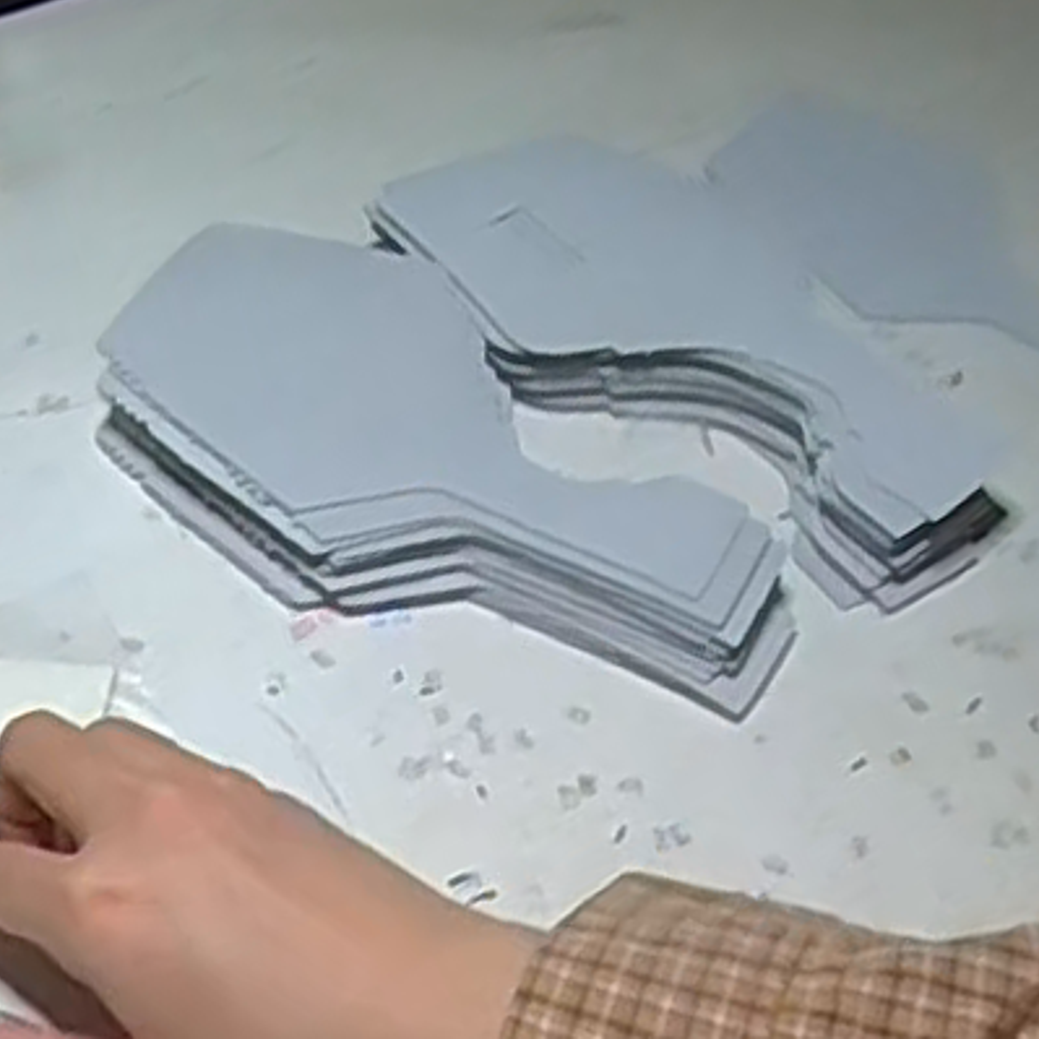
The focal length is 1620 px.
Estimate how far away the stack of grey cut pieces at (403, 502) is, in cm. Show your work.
Edges: (157, 268), (739, 719)
True size ≈ 21.8 cm
Size in the image = √((739 − 157)² + (719 − 268)²) = 736 px
Distance = focal length × true size ÷ size in the image = 1620 × 21.8 ÷ 736 = 48.0 cm
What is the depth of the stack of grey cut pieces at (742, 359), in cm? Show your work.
Edges: (403, 177), (985, 548)
True size ≈ 21.9 cm
Size in the image = √((985 − 403)² + (548 − 177)²) = 690 px
Distance = focal length × true size ÷ size in the image = 1620 × 21.9 ÷ 690 = 51.4 cm
